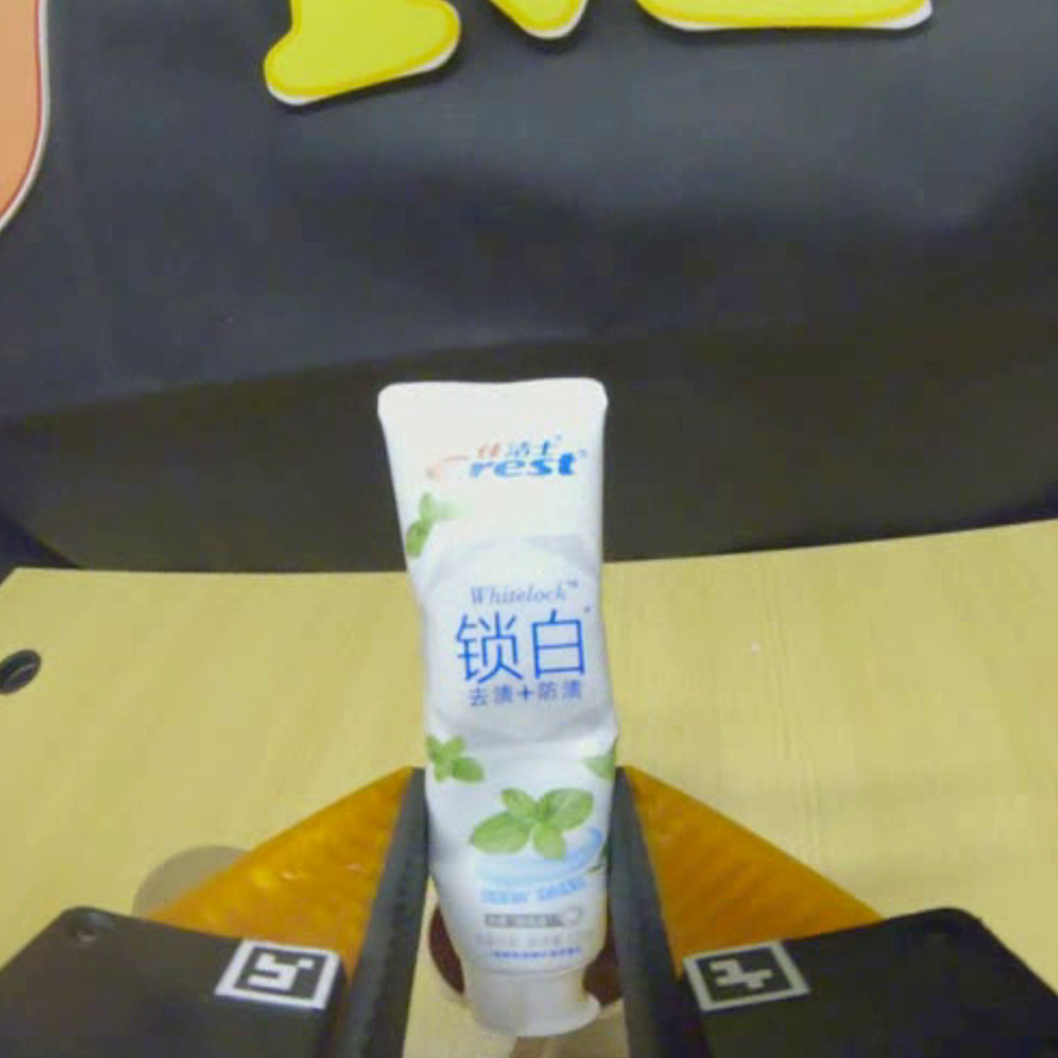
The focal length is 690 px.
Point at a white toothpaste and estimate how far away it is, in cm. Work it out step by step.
Position in the image: (495, 448)
Endpoints: (427, 711), (613, 705)
Size in pixels = √((613 − 427)² + (711 − 705)²) = 186 px
Physical size ≈ 3.3 cm
Depth = focal length × physical size / size in pixels = 690 × 3.3 / 186 = 12.2 cm
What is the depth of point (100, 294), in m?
0.403
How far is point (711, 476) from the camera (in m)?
0.416
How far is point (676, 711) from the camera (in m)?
0.347
